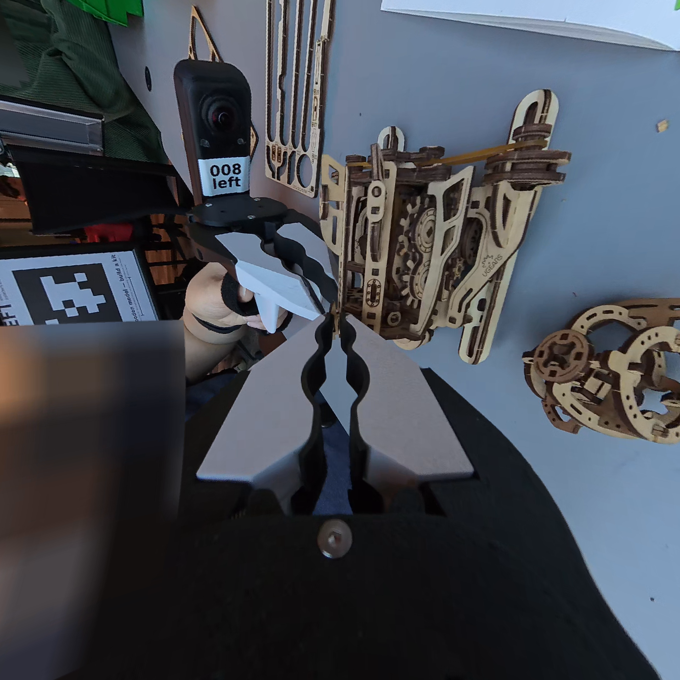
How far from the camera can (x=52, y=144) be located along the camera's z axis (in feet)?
1.772

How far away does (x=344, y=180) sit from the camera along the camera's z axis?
12.5 cm

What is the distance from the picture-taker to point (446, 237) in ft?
0.418

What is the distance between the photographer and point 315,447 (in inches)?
2.86

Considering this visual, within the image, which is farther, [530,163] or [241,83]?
[241,83]

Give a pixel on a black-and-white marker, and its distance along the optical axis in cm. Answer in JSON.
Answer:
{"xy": [73, 287], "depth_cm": 65.9}

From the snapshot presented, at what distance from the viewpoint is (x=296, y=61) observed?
0.229 meters

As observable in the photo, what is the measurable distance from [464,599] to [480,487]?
0.91 inches

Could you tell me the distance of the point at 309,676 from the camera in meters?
0.037

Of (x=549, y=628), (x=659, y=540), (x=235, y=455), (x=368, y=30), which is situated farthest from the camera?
(x=368, y=30)

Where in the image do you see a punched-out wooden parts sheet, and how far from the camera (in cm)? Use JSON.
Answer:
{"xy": [294, 92], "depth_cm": 24.0}

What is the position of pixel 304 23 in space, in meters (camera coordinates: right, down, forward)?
(-0.027, -0.241, 0.218)

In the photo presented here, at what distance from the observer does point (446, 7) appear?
0.144m

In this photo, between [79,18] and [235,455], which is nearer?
[235,455]

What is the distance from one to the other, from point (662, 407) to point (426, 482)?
0.462ft

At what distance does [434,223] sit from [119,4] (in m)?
0.671

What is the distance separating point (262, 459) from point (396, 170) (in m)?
0.114

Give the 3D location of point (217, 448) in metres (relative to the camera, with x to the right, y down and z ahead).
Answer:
(-0.030, 0.027, 0.070)

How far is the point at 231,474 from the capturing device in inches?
2.54
